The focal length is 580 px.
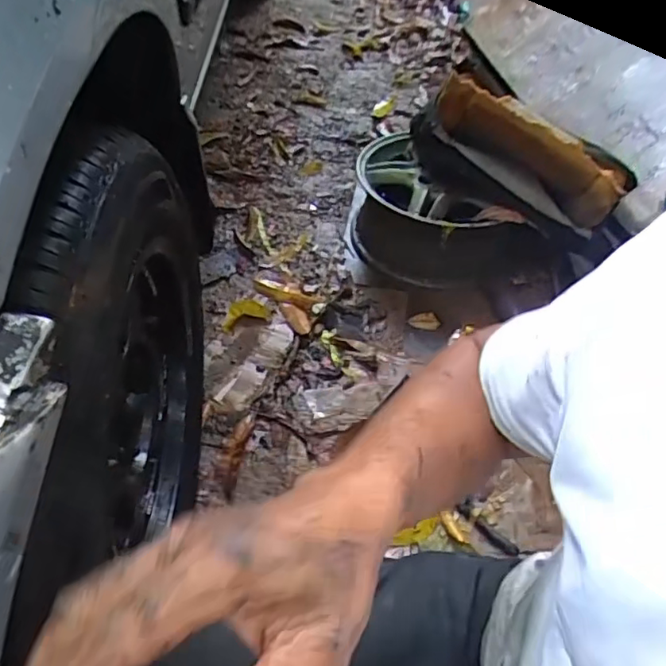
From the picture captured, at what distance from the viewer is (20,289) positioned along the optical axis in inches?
15.28

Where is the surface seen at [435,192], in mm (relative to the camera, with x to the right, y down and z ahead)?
(226, -308, 1272)

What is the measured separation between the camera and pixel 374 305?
130.0 centimetres

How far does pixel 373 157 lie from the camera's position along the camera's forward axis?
140.6 cm

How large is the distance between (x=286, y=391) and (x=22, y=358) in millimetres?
855

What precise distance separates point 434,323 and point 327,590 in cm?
108.1

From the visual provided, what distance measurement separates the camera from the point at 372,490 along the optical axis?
267 millimetres

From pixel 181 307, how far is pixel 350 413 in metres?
0.406

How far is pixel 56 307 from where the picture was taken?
403 millimetres

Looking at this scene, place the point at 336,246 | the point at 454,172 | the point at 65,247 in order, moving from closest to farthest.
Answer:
the point at 65,247 < the point at 454,172 < the point at 336,246

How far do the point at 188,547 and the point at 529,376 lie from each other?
0.216 meters

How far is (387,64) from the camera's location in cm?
220.5

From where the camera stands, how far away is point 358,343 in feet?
4.004

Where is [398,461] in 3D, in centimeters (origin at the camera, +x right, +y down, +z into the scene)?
(3.3, 6.5, 29.5)

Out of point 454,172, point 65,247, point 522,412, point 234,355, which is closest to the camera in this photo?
point 522,412

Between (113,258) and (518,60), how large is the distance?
2164mm

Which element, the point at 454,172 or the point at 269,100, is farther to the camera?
the point at 269,100

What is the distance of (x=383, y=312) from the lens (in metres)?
1.279

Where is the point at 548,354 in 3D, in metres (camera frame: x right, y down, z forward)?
(0.122, 0.012, 0.326)

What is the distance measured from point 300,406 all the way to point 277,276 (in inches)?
16.17

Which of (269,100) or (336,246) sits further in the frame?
(269,100)

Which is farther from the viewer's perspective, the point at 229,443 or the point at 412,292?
the point at 412,292

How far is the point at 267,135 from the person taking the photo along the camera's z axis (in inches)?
76.08
